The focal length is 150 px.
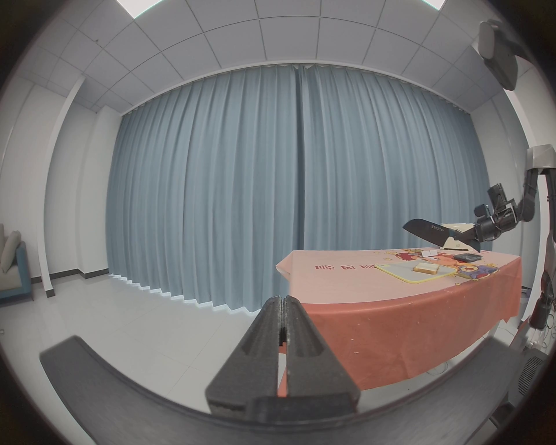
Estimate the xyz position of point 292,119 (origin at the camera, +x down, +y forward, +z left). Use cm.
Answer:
(-98.6, 127.4, -15.2)

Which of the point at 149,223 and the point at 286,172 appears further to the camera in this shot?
the point at 149,223

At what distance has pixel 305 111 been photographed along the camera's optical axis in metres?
1.26

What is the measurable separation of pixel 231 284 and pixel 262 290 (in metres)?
0.30

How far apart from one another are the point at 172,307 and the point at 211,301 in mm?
433

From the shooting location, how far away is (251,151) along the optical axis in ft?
4.30

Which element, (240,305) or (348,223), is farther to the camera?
(240,305)

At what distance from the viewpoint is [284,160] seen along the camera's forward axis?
128.6cm

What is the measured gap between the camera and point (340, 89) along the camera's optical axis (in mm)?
1251

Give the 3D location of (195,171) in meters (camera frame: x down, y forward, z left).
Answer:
(-0.520, 1.391, 0.840)

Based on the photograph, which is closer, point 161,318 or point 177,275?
point 161,318

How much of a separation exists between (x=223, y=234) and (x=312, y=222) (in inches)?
32.90

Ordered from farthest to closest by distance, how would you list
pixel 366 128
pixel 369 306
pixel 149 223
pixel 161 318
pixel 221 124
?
pixel 149 223, pixel 221 124, pixel 366 128, pixel 161 318, pixel 369 306

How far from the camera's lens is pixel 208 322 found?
1105 millimetres

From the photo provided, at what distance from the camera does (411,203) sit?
3.928 feet

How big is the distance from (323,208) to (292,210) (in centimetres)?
27.7

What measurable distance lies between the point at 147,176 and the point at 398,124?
9.817ft

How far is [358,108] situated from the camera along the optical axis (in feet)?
4.04

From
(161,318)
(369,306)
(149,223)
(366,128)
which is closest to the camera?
(369,306)

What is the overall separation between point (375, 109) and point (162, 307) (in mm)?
3074

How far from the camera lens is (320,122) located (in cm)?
126.7

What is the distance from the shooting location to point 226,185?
1370 millimetres

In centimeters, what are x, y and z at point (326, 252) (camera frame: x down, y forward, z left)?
(15.7, 74.6, -25.6)
